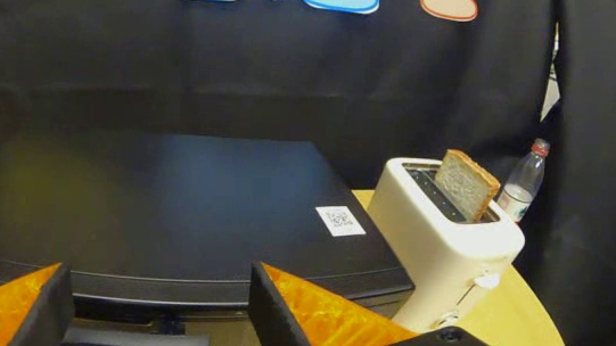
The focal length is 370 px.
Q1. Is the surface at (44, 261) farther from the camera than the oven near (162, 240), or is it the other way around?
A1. the oven near (162, 240)

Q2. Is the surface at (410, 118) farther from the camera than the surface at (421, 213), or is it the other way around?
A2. the surface at (410, 118)

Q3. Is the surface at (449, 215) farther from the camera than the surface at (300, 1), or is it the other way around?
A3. the surface at (300, 1)

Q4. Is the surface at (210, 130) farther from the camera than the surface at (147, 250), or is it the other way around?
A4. the surface at (210, 130)

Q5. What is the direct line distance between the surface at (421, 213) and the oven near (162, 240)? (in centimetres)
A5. 26.0 centimetres

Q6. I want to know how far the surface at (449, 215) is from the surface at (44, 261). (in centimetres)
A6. 35.9 centimetres

